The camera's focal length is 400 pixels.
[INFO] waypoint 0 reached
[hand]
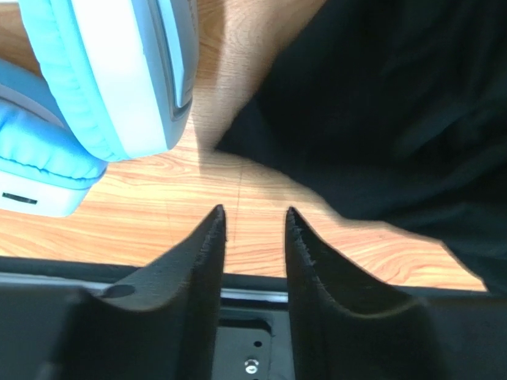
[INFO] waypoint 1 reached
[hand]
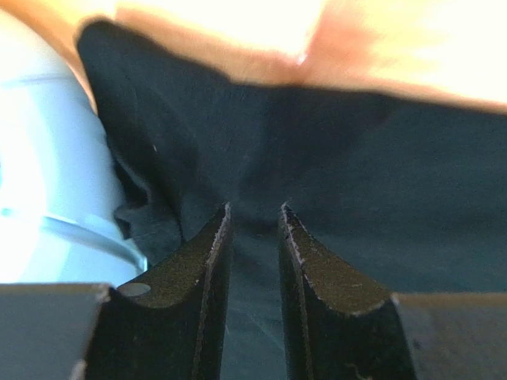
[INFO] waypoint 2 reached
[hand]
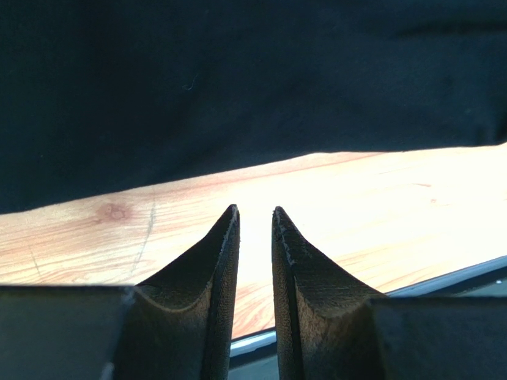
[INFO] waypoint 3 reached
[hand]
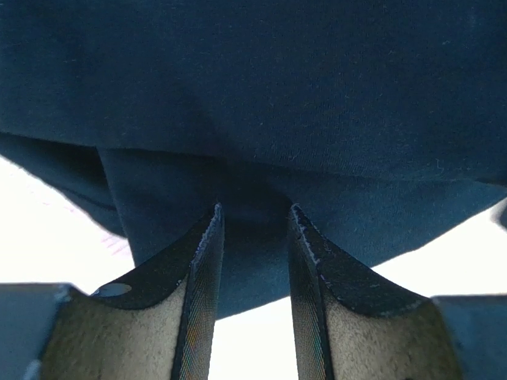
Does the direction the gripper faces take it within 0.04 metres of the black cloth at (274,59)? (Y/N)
N.
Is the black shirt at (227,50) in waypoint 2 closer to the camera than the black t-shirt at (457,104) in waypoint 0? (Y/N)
Y.
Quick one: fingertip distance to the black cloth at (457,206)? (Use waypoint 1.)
0.073 metres.
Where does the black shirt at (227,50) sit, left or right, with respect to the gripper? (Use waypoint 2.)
Left.
